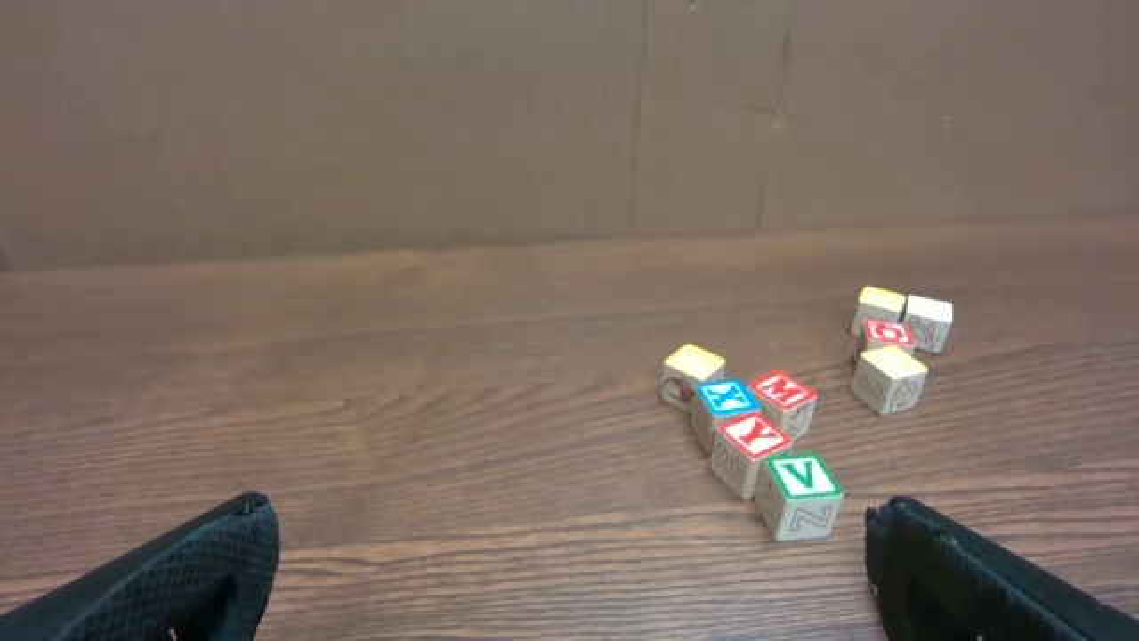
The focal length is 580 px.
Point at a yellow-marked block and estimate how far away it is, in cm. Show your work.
Position in the image: (892, 373)
Endpoints: (858, 365), (918, 395)
Size in pixels = √((918 - 858)² + (395 - 365)²) = 67 px
Real size ≈ 4.2 cm
Depth = focal length · real size / size in pixels = 580 · 4.2 / 67 = 36.4 cm
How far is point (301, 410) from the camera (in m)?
0.38
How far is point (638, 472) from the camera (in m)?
0.33
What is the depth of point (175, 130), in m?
0.53
